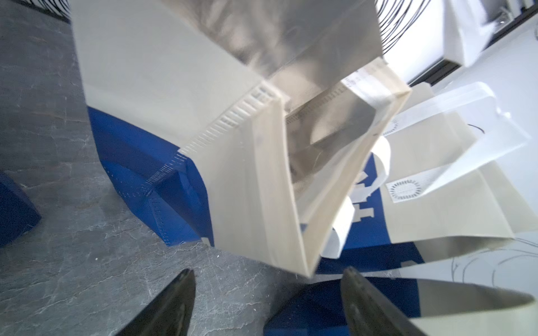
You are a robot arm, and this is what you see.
### How far left/right must the TCP travel to sit in line with the bag seen at <223, 149>?
left: 2.2 cm

### In the gripper frame, how far must I translate up or down so I'm aligned with the bag seen at <223, 149>?
up: 5.4 cm

### How much does the wrist need to advance for the fingertips to be even with the bag seen at <223, 149>?
about 2.4 cm

